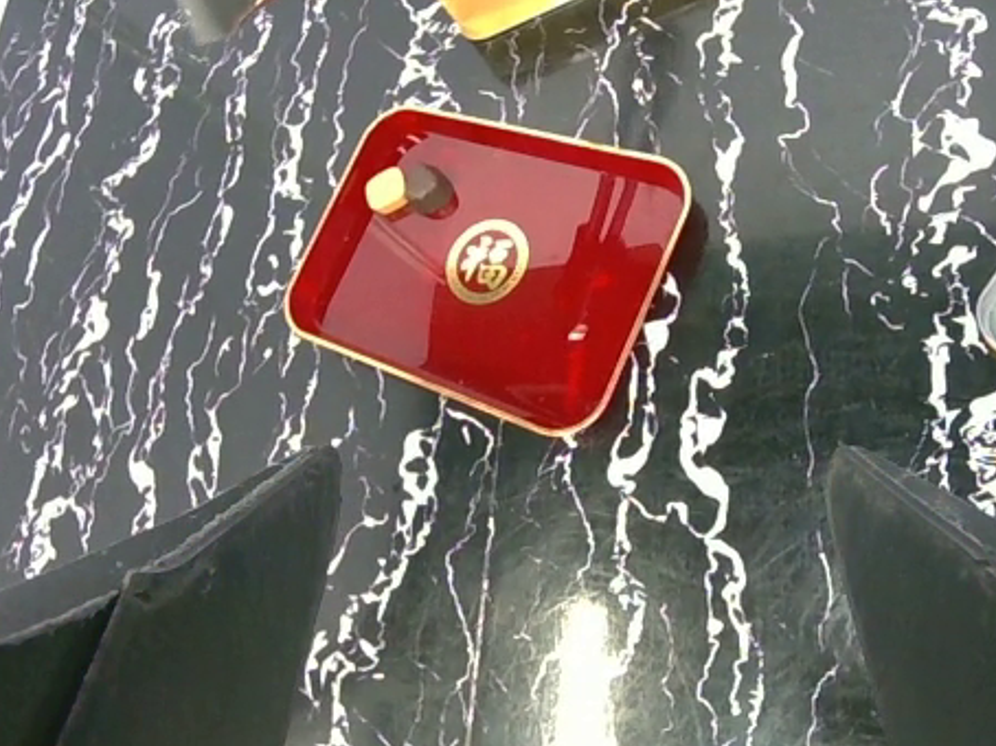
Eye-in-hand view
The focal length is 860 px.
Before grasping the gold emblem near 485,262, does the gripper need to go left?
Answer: Yes
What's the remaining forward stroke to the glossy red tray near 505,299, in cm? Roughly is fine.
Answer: Approx. 28 centimetres.
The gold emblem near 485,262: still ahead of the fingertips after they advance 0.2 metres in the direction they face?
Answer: Yes
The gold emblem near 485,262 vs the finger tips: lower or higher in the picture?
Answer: Higher.
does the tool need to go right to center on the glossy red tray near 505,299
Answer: No
